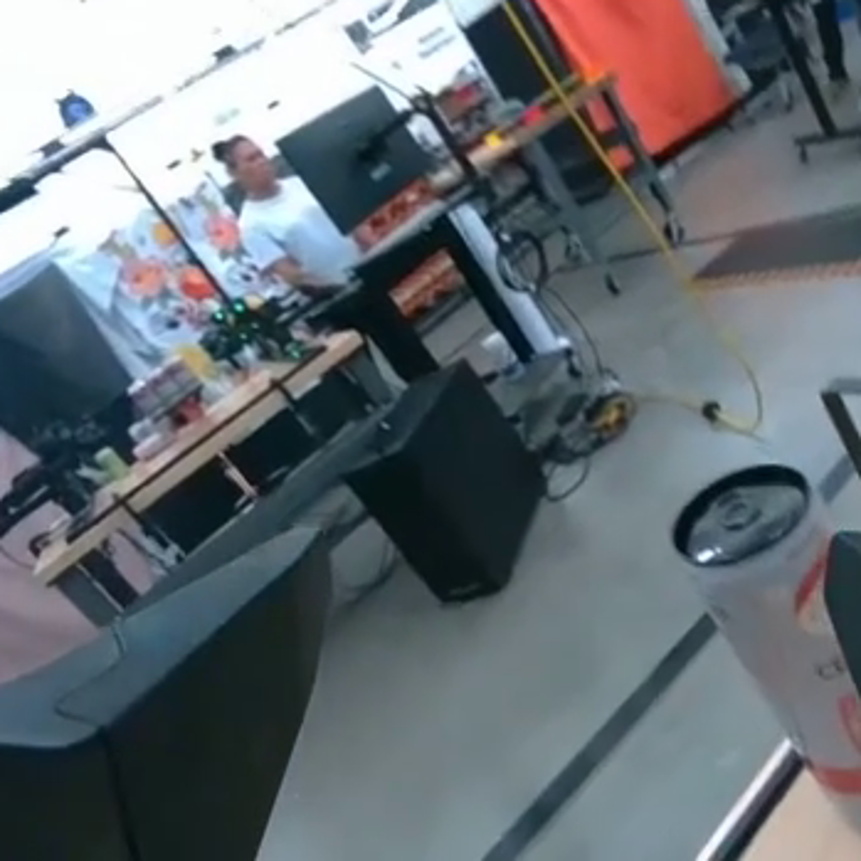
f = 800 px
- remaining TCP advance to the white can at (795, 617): 14 centimeters
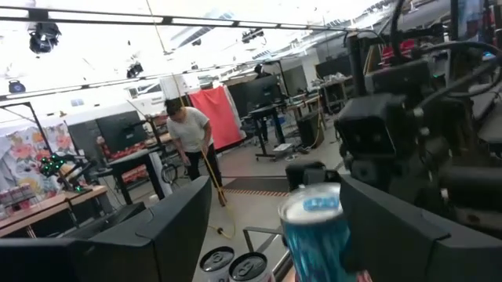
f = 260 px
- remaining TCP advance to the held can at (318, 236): 3 centimeters
